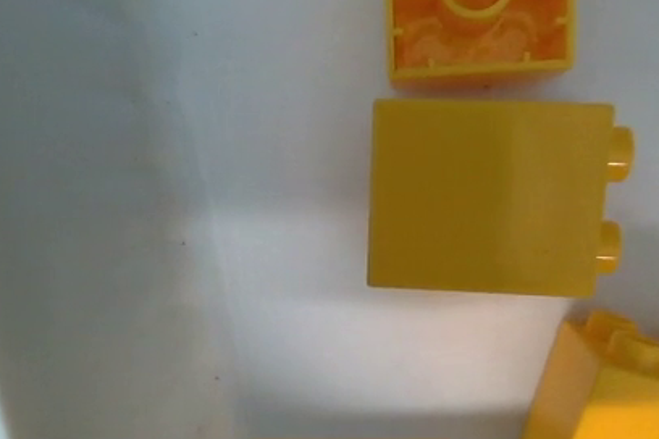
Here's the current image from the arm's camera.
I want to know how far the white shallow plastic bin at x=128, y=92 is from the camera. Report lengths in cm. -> 12.9 cm
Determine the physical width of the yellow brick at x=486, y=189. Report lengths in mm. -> 38 mm
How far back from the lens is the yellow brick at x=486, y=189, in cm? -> 10.5 cm
